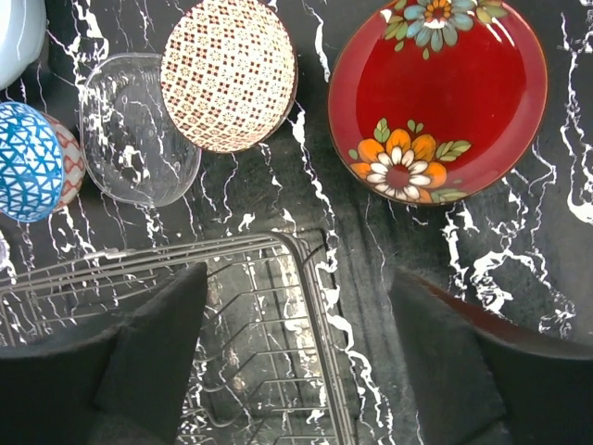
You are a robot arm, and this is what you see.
1. farther from the fingertips — the dish rack at column 271, row 380 or the red gold-decorated dish at column 439, row 85?
The dish rack
2. Which is farther from the gripper's fingertips, the small beige patterned bowl at column 229, row 71 or the blue patterned bowl at column 31, row 162?
The blue patterned bowl
